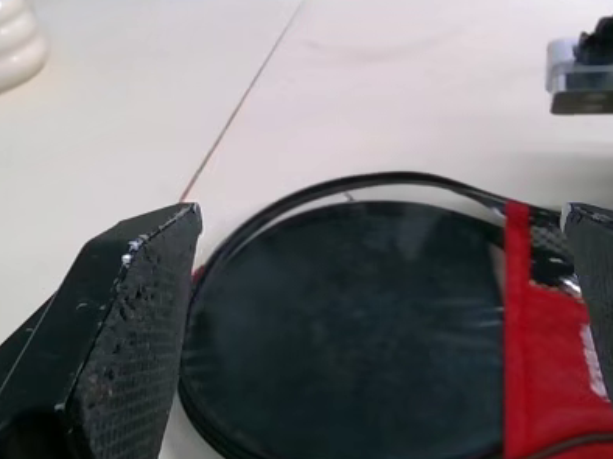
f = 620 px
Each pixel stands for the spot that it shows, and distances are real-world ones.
Between the point at (531, 237) and the point at (301, 427), how far is it?
Answer:
~151 millimeters.
Seen from the camera, which is farther off, the point at (147, 347) or the point at (481, 285)?
Answer:
The point at (481, 285).
Which is the more distant of the point at (455, 226) and the point at (301, 427)?
Answer:
The point at (455, 226).
